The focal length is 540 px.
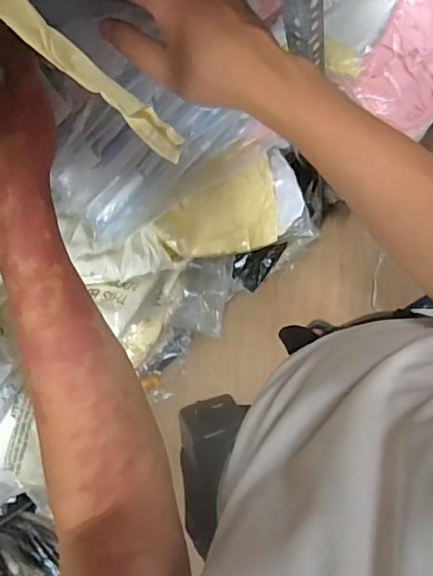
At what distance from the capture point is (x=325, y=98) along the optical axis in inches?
13.83

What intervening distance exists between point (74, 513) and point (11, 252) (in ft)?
0.598

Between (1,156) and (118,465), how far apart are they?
22.7 centimetres

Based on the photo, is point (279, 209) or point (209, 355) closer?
point (279, 209)

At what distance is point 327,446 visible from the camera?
291 mm

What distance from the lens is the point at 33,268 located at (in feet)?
1.225

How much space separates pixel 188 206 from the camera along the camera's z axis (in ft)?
2.240

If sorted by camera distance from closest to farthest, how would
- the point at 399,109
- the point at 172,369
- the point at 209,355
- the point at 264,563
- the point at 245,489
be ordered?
1. the point at 264,563
2. the point at 245,489
3. the point at 399,109
4. the point at 172,369
5. the point at 209,355

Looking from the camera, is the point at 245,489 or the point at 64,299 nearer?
the point at 245,489

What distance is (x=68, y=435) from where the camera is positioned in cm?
38.4

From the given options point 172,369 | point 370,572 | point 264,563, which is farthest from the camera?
point 172,369

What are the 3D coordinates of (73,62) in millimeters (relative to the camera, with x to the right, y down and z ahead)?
(-64, -101, 244)

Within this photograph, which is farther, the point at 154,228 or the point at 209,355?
the point at 209,355

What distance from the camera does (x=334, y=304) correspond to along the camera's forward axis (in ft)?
4.592

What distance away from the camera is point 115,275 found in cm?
64.5

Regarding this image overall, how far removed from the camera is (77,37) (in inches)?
17.48

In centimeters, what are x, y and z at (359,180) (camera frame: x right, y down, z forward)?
(9.8, -7.4, 35.9)

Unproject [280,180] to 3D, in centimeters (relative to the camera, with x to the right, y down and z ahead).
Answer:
(8.2, -13.7, 67.6)

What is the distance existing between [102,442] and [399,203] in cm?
26.3

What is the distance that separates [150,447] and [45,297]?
5.45 inches

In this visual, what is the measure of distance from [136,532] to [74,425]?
8.3 cm

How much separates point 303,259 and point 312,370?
1.026 meters

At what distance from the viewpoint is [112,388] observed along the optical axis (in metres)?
0.398
